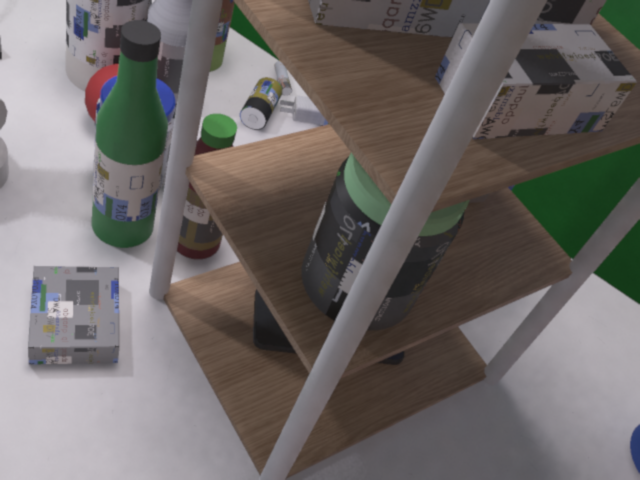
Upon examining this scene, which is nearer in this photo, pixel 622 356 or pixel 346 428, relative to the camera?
pixel 346 428

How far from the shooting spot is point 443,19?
1.541ft

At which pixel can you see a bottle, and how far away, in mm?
(130, 143), 643 mm

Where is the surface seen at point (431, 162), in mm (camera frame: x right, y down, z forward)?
(49, -34, 339)

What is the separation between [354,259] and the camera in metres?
0.48

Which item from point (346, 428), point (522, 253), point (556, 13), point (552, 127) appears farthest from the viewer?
point (346, 428)

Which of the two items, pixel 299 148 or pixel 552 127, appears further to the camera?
pixel 299 148

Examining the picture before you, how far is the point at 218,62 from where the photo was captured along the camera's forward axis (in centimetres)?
94.4

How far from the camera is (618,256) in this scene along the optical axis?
1.19 m

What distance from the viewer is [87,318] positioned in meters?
0.66

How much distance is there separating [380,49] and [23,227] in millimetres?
433

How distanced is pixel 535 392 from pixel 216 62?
20.85 inches

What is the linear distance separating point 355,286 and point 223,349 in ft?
1.00

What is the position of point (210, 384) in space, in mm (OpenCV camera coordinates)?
(-96, 127, 677)

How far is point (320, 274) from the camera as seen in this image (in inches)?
20.18

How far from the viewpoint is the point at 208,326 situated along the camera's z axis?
0.71 meters

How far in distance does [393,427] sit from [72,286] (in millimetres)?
311

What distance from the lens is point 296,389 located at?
0.69m
